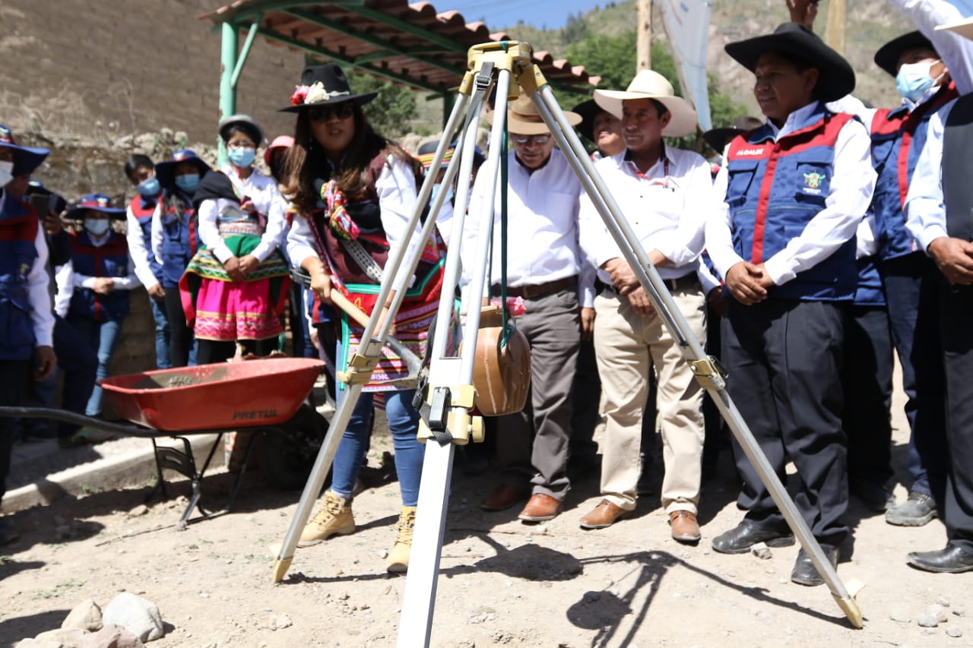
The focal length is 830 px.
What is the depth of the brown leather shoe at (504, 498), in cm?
440.2
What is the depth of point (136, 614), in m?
2.818
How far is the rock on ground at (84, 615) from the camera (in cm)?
280.1
